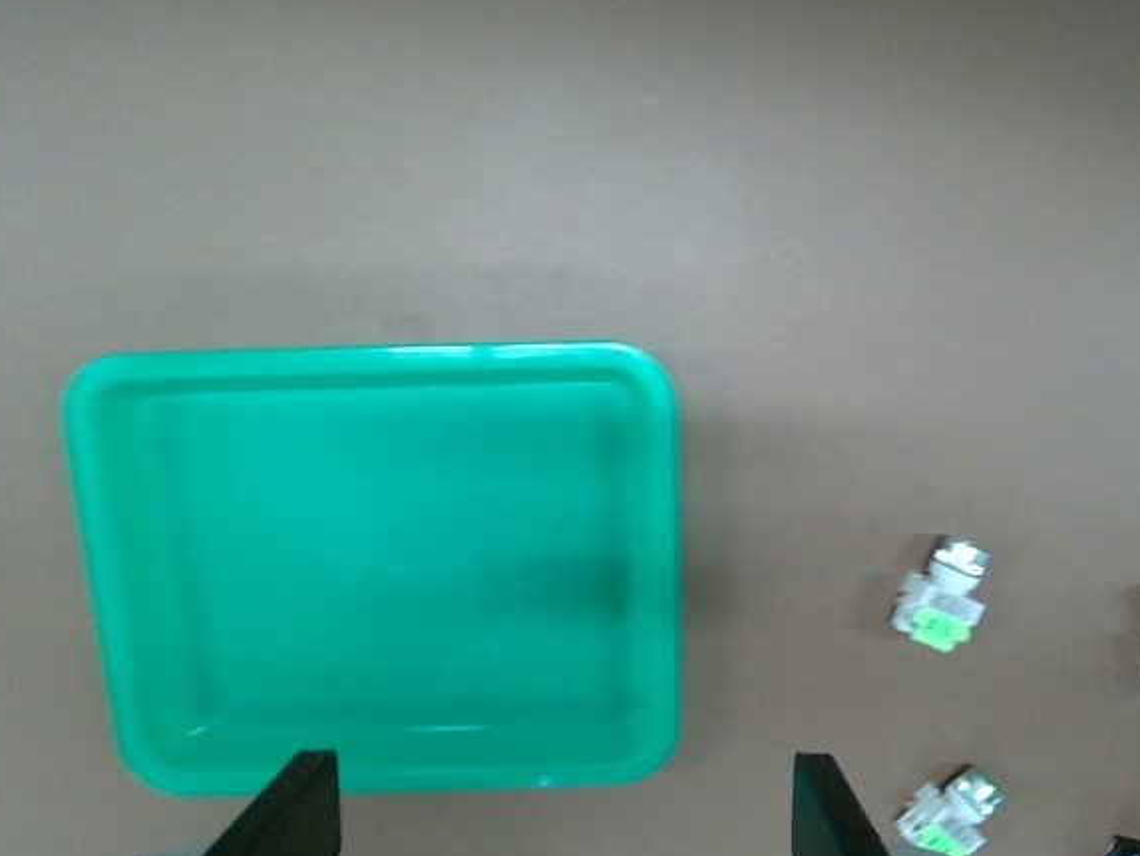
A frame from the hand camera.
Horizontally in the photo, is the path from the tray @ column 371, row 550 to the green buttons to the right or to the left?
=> right
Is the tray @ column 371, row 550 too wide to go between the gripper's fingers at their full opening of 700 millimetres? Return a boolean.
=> False
